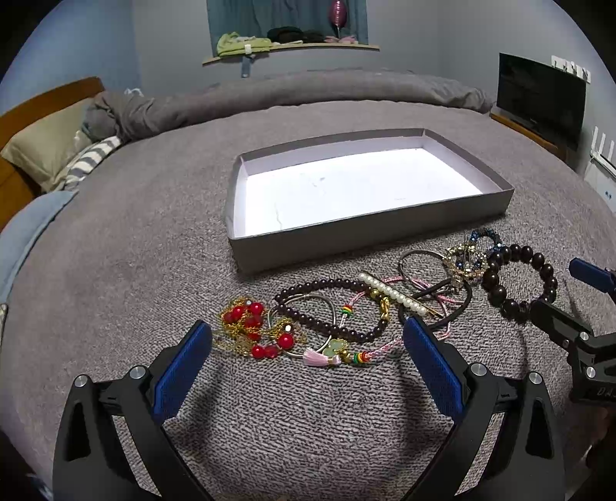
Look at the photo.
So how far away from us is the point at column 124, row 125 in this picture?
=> 63.6 centimetres
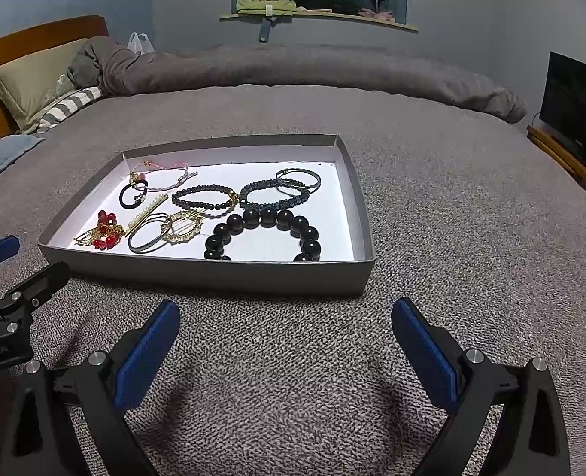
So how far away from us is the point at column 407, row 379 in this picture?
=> 12.2 centimetres
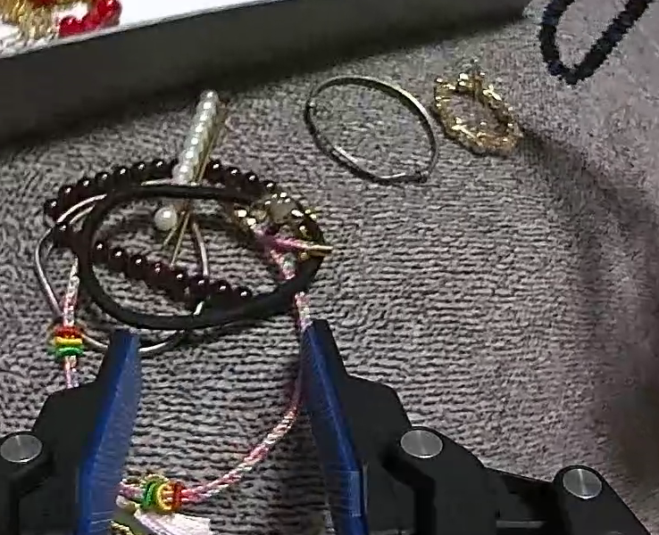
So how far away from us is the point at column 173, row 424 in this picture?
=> 11.8 centimetres
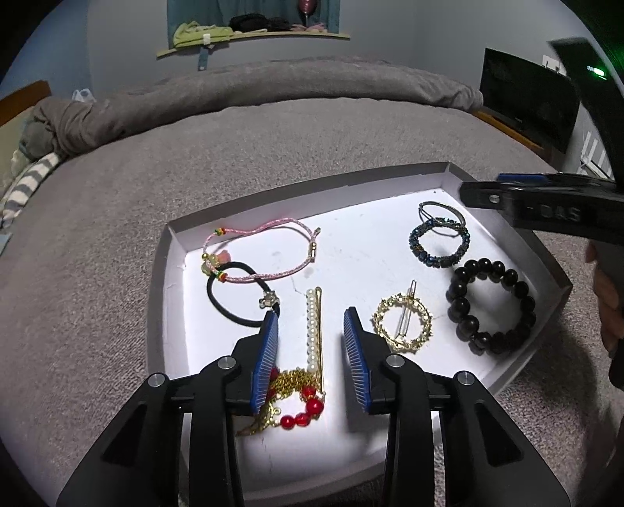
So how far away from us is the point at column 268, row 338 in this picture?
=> 9.7 centimetres
